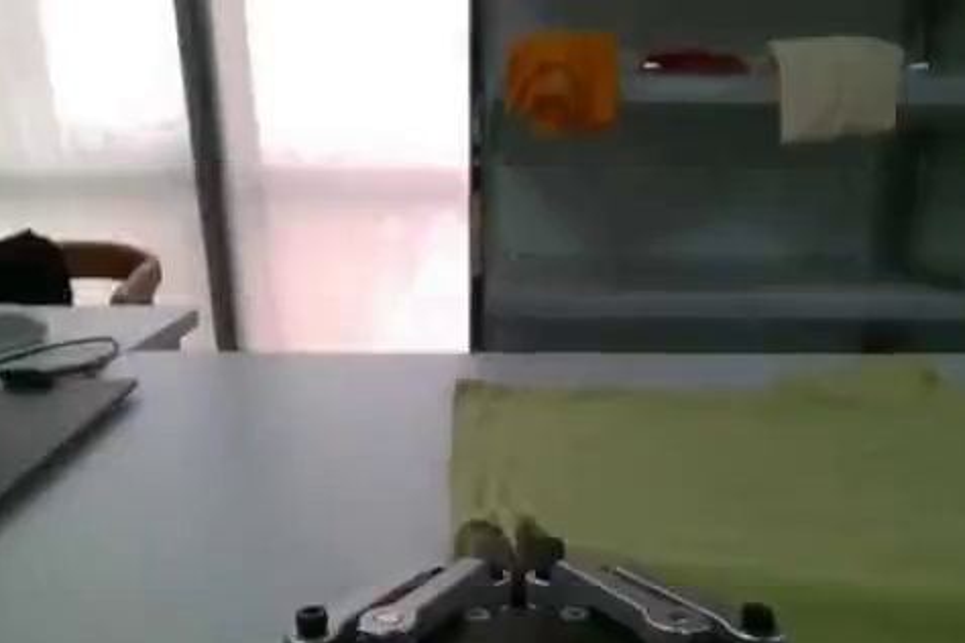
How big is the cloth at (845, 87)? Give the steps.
Real span ≈ 19.9 cm
Edge pixels: (780, 92), (901, 83)
Apparent span = sqrt((901 - 780)^2 + (92 - 83)^2) = 121 px
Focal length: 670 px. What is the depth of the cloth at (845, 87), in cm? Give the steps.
Distance from the camera = focal length * real span / apparent span = 670 * 19.9 / 121 = 110.2 cm
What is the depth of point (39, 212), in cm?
179.1
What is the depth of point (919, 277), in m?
1.346
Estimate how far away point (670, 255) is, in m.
1.529
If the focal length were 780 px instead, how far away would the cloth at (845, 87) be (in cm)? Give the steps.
Distance from the camera = focal length * real span / apparent span = 780 * 19.9 / 121 = 128.3 cm
